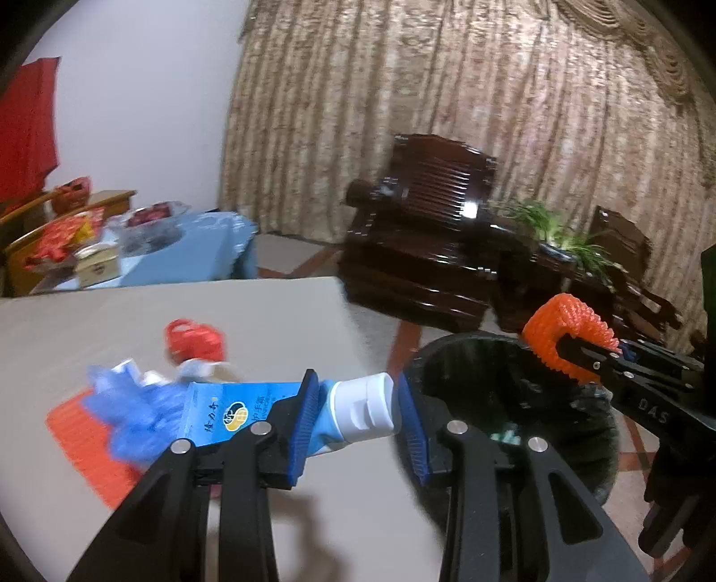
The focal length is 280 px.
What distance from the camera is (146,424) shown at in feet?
0.478

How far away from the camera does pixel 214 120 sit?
68.08 inches

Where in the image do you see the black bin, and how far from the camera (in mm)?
(514,394), 412 mm

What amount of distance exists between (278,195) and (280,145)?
436 millimetres

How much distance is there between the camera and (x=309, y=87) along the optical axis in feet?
5.378

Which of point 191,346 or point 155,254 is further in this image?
point 155,254

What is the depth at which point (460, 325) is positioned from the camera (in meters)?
1.312

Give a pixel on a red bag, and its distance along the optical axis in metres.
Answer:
(192, 340), 0.285 metres

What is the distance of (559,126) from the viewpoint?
4.082ft

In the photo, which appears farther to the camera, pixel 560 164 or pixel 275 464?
pixel 560 164

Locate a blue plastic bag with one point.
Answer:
(129, 412)

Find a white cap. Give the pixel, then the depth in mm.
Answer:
(362, 410), 102 mm

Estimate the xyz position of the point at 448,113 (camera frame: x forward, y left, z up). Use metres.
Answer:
(1.473, -0.622, 1.315)

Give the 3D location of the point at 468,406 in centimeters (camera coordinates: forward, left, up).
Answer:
(41.0, -18.4, -16.8)

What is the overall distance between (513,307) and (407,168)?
1.096 m

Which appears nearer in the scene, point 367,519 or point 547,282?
point 367,519

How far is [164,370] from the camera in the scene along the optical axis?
285mm

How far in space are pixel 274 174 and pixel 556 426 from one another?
2368mm

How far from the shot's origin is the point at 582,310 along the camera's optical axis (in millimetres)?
140

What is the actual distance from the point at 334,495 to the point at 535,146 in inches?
84.37

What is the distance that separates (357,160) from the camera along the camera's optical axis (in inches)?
74.34
